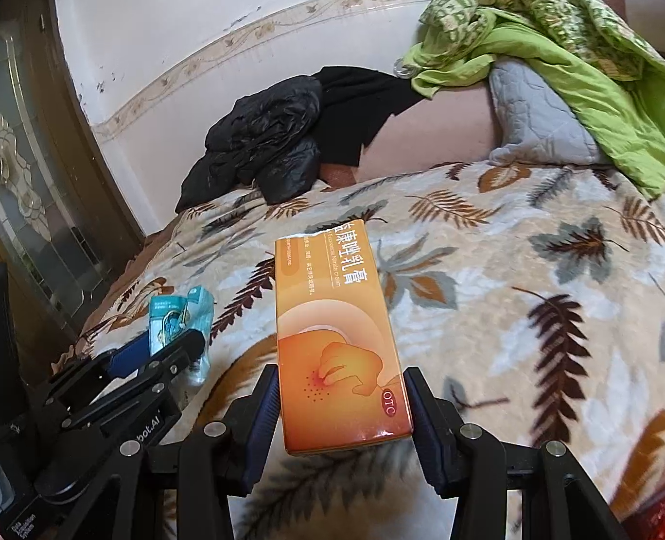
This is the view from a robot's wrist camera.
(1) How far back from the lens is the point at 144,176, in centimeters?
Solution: 107.3 cm, roughly.
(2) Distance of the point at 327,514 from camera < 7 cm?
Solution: no
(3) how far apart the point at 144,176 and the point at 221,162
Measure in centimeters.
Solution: I'd say 62.1 cm.
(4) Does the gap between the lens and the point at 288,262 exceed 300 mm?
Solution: no
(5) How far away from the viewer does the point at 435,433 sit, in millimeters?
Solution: 73 mm, roughly.
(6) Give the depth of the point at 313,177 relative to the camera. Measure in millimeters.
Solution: 700 mm, roughly.
